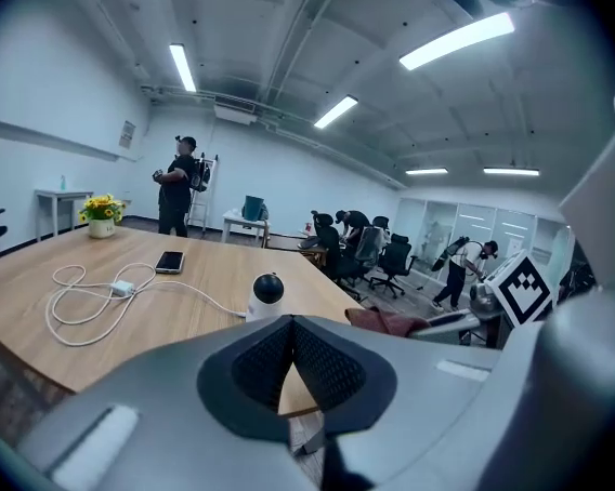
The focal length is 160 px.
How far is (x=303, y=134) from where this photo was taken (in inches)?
142.89

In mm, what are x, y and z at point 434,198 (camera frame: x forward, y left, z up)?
(4613, -4225, 1490)

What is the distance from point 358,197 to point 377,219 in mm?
2910

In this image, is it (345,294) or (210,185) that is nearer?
(345,294)

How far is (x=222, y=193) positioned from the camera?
357.0cm

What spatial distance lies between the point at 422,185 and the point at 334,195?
337.8 cm

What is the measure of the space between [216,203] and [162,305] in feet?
13.099

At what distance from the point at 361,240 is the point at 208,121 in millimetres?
4429

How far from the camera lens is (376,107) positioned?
9.533 ft

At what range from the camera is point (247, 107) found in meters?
2.712

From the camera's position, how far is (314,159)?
4278 mm

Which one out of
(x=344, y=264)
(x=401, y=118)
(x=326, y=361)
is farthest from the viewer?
(x=401, y=118)

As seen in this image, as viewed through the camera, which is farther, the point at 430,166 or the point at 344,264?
the point at 430,166

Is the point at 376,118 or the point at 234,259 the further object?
the point at 376,118

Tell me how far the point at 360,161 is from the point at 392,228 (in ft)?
9.545

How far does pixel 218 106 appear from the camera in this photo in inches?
98.19

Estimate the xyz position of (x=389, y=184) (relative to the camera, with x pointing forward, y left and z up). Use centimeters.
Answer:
(553.8, -304.6, 221.6)

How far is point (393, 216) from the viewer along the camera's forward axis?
233.51 inches

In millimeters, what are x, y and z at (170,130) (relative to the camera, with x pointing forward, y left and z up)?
(2613, 3262, 2792)

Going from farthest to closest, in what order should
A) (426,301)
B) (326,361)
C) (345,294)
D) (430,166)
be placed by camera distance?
(430,166) → (426,301) → (345,294) → (326,361)

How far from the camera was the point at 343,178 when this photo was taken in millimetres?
4766

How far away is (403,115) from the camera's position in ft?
9.496

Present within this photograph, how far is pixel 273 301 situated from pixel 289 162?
14.470 feet
